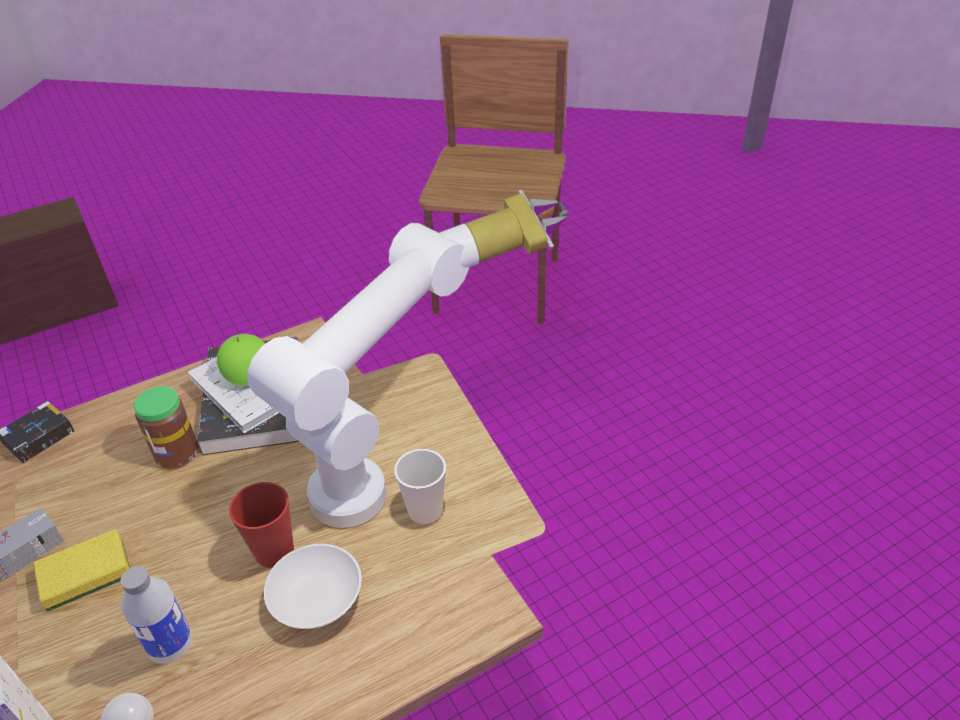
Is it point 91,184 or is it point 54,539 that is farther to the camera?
point 91,184

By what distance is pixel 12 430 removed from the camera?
4.298ft

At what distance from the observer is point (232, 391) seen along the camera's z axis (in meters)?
1.328

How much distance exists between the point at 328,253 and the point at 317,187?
1.759 feet

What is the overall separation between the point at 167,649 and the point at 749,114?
135.09 inches

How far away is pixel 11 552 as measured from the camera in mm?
1122

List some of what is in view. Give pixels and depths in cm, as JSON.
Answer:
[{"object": "bowl", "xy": [312, 586], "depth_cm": 110.5}, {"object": "cup", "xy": [418, 474], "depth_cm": 118.6}]

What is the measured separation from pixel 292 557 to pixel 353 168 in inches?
115.75

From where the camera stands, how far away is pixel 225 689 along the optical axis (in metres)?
1.006

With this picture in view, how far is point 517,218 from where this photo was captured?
50.35 inches

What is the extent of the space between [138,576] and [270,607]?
17.2cm

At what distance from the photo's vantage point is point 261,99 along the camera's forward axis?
4395mm

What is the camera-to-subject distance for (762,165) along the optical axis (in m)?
3.693

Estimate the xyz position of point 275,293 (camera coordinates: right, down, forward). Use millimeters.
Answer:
(-768, -250, 3102)

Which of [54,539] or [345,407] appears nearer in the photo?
[345,407]

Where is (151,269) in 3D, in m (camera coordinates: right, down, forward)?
(-1.291, -0.356, 3.247)

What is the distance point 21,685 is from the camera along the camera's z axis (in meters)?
0.869

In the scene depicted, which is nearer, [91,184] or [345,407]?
[345,407]
